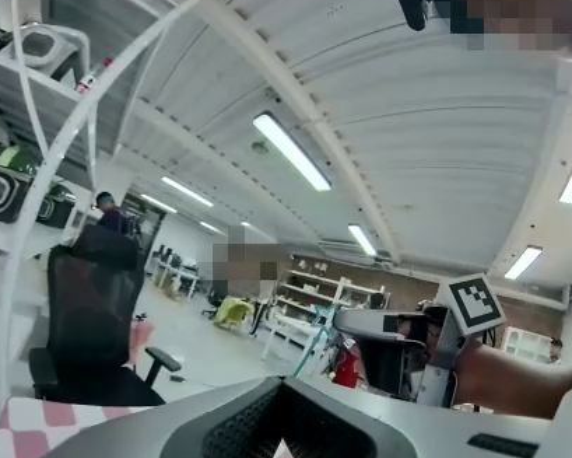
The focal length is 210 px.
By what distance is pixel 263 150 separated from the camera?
228.3cm

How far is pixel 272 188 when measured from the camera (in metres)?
3.94

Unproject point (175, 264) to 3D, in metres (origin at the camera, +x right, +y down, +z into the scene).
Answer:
(-2.717, 0.788, 4.758)

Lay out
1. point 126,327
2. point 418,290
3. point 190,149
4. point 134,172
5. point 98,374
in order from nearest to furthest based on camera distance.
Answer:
point 98,374
point 126,327
point 190,149
point 418,290
point 134,172

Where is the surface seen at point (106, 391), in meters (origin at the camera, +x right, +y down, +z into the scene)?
(-0.786, 0.661, 0.561)

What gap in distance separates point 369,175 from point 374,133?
2.276 ft

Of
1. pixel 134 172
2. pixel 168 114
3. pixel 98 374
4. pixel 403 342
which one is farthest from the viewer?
pixel 134 172

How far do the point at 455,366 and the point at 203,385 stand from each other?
2.20m

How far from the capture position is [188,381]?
1552 millimetres

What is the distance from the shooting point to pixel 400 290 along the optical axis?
4049mm

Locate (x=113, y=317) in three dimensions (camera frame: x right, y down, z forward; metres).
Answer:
(-0.884, 0.413, 0.825)

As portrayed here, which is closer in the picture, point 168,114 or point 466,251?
point 168,114

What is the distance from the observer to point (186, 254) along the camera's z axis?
493.4 cm

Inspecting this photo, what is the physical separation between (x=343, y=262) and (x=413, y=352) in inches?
193.76

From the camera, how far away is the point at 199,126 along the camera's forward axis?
283.1 centimetres

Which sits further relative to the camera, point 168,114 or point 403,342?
point 168,114

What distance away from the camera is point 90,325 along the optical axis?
0.70 m

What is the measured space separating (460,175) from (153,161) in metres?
5.33

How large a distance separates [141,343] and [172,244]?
4.03m

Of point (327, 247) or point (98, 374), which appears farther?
point (327, 247)

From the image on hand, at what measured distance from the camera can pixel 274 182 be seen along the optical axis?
12.155ft

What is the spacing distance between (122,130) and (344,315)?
193.3cm

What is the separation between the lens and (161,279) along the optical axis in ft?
15.34
